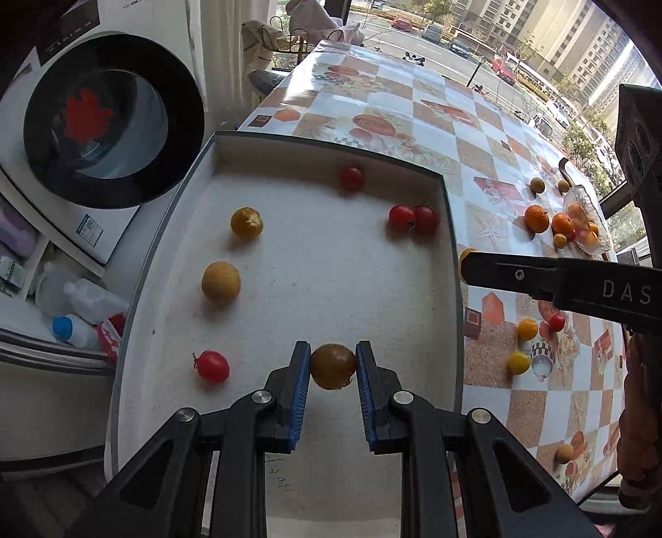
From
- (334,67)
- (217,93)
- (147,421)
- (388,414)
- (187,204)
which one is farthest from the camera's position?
(217,93)

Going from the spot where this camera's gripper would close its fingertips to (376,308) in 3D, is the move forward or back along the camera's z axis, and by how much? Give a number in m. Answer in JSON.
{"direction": "forward", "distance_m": 0.049}

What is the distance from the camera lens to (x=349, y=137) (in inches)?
9.70

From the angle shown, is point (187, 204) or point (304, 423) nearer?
point (304, 423)

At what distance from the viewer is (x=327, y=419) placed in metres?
0.15

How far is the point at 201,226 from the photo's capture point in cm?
18.1

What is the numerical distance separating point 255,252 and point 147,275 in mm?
80

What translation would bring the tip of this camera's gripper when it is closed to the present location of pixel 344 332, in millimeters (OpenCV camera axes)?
(7, -2, 38)

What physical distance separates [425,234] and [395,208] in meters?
0.04

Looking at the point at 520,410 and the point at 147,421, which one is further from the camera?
the point at 520,410

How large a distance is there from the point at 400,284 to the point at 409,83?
392 mm

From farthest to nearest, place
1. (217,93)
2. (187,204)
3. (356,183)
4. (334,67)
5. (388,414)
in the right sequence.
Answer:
(217,93) > (334,67) > (356,183) > (187,204) > (388,414)

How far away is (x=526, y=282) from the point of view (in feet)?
0.31

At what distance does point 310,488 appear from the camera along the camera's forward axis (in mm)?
127

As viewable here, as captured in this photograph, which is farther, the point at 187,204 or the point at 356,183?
the point at 356,183

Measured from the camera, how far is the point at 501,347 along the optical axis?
19.1 centimetres

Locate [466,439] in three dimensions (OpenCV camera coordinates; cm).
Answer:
(4.1, 4.9, 6.1)

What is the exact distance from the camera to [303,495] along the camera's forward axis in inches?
4.89

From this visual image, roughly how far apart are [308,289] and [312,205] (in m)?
0.07

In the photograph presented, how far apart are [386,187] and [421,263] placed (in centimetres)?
7.9

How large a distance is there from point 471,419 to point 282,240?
16.5 centimetres

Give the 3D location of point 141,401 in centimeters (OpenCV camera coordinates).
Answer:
(-13.3, 8.2, 12.6)

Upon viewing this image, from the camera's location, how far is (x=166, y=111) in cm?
33.4

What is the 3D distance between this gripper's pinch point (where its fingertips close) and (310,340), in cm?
3.6

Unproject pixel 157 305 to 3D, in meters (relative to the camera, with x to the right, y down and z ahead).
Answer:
(-0.126, 0.016, 0.151)

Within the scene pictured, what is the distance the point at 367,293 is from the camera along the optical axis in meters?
0.18

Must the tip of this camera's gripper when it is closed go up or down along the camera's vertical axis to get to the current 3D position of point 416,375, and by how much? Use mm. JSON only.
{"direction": "down", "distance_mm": 31}
